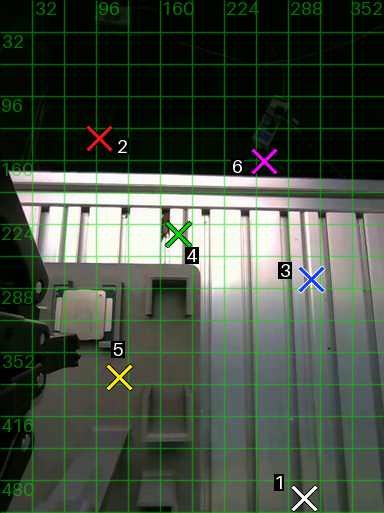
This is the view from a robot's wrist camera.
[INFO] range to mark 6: 48.3 inches.
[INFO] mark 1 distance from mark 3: 7.3 inches.
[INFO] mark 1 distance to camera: 10.4 inches.
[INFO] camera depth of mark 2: 48.2 inches.
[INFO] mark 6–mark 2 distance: 25.4 inches.
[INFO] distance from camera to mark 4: 12.2 inches.
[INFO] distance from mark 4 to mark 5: 5.6 inches.
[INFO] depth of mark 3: 12.0 inches.
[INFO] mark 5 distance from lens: 10.8 inches.
